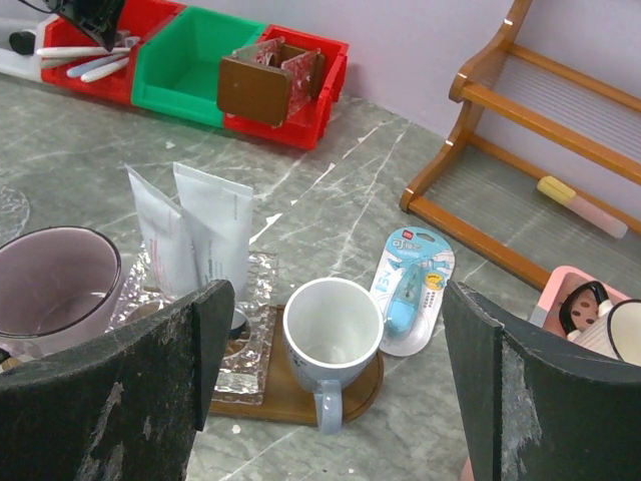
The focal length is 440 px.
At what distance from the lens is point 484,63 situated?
1.445ft

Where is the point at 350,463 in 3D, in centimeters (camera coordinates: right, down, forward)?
(2.4, 17.8, 34.5)

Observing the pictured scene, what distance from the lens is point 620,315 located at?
34.1 cm

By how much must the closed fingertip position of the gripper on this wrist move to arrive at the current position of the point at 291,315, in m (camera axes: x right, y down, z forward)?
(-0.025, 0.034, 0.154)

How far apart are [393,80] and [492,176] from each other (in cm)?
20.3

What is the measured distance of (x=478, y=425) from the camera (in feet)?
0.344

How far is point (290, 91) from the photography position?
0.482m

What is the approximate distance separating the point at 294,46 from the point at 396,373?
1.529ft

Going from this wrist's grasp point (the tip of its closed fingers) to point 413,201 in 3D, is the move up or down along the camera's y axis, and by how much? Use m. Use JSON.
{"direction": "up", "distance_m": 0.063}

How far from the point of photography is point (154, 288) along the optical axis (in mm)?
311

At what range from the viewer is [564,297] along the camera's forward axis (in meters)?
0.402

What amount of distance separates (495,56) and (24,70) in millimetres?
578

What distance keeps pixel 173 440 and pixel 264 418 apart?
0.258 m

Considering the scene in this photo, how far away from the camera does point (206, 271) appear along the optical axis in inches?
11.73

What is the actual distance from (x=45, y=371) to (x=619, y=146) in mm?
518

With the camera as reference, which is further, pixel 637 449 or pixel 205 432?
pixel 205 432

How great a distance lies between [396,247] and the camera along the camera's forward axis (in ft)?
1.593

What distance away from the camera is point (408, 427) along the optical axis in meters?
0.366

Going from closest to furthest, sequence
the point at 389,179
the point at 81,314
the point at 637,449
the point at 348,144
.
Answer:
the point at 637,449, the point at 81,314, the point at 389,179, the point at 348,144

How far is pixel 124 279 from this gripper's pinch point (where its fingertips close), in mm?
213

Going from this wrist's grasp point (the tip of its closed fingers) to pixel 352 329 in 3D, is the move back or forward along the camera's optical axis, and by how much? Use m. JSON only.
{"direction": "forward", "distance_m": 0.190}

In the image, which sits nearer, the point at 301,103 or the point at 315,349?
the point at 315,349

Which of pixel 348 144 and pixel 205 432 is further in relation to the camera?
pixel 348 144

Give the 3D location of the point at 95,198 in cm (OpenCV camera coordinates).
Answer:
(-24.6, -4.6, 49.5)

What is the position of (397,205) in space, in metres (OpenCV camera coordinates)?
(0.095, -0.043, 0.530)

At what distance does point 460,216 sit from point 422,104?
0.197 meters

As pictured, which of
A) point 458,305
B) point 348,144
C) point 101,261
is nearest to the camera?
point 458,305
